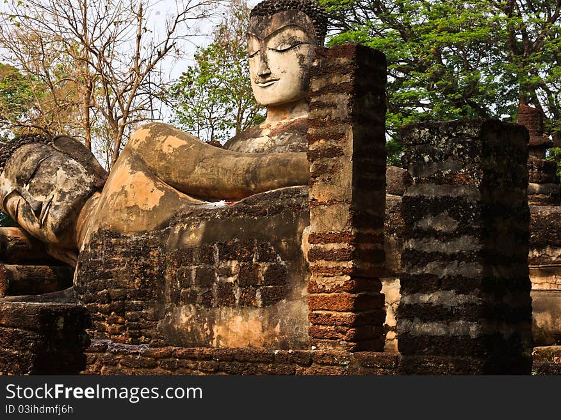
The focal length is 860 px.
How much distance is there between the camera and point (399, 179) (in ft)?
25.7

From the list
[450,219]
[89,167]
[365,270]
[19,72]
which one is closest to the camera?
[450,219]

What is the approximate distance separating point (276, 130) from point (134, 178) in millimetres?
1614

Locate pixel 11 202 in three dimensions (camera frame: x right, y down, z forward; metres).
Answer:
(-3.09, -0.09, 9.84)

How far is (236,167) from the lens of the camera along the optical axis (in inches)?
311

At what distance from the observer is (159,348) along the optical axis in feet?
24.7

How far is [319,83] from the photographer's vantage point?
6.69 m

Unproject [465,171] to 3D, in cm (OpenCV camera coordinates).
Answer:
(103, -22, 479)

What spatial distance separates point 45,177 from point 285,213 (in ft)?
11.9

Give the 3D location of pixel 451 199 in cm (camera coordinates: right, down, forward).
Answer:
(96, -6, 480)

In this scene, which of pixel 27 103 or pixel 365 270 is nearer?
pixel 365 270

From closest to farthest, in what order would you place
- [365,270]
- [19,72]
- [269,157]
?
[365,270] → [269,157] → [19,72]

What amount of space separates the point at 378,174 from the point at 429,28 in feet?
43.0

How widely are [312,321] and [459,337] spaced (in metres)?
2.00

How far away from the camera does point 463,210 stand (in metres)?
4.76

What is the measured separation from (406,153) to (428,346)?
3.63ft

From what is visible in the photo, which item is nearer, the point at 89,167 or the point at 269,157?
the point at 269,157

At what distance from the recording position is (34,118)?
1535 centimetres

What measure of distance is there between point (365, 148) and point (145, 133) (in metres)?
2.88

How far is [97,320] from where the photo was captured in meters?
8.17

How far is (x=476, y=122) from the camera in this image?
15.7ft

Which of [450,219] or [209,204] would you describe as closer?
[450,219]

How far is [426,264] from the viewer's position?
4.87m
